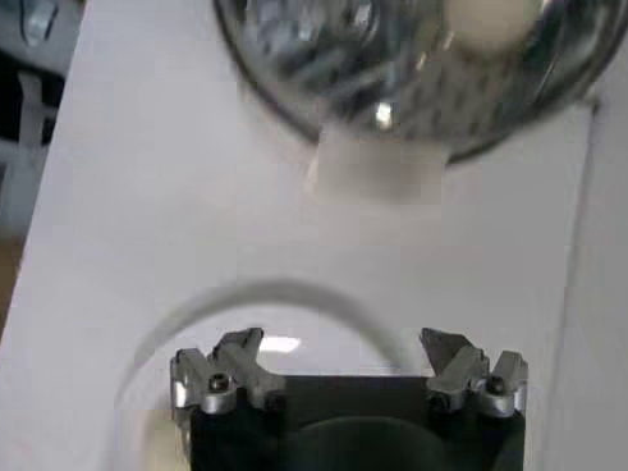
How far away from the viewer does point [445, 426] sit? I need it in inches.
5 inches
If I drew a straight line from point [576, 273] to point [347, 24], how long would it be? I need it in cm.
38 centimetres
